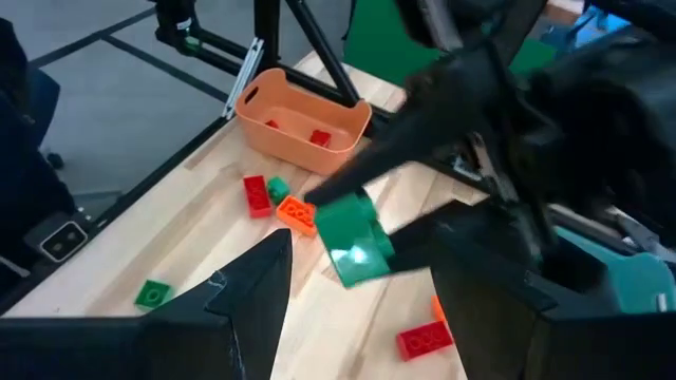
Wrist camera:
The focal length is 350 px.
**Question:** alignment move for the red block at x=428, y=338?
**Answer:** 10.1 cm to the right and 26.5 cm down, roughly.

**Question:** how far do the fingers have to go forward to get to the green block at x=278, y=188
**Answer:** Around 38.6 cm to go.

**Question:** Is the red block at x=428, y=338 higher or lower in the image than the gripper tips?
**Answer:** The red block at x=428, y=338 is lower in the image.

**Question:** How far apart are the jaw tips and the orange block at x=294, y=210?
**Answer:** roughly 40.1 cm

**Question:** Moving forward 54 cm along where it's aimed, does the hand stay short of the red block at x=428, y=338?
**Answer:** No.

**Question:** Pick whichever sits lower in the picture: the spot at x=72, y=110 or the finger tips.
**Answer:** In the picture, the finger tips appear lower than the spot at x=72, y=110.

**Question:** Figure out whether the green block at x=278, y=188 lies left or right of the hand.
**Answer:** I'm going with left.

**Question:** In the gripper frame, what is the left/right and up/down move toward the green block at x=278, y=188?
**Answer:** The alignment correction needed for the green block at x=278, y=188 in the gripper's frame is 9.9 cm to the left and 12.7 cm down.

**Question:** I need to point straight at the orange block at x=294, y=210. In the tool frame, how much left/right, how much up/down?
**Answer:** To center the orange block at x=294, y=210 on the tool axis, the gripper moves 7.3 cm to the left and 15.3 cm down.

